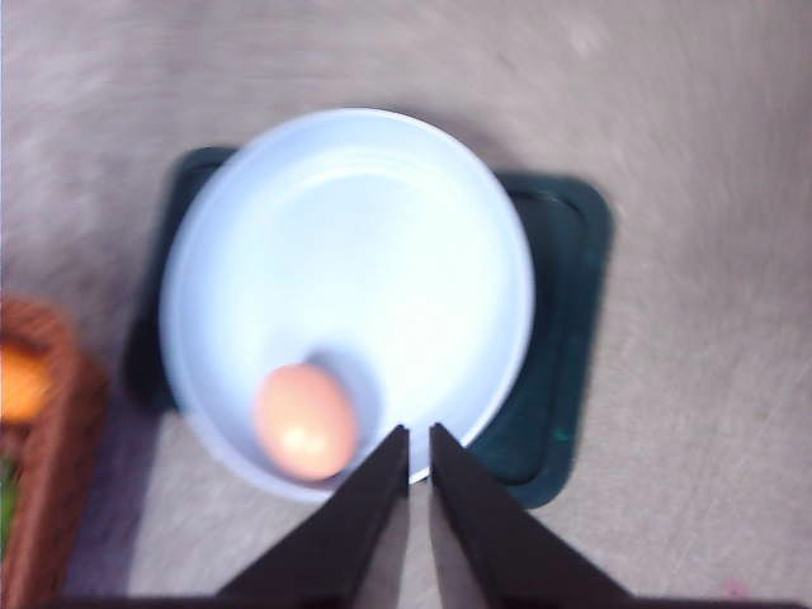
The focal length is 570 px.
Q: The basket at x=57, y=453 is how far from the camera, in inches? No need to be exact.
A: 12 in
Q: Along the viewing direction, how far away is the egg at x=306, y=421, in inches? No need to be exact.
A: 11 in
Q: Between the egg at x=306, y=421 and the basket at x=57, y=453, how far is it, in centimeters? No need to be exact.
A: 13 cm
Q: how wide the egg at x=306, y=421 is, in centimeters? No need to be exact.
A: 5 cm
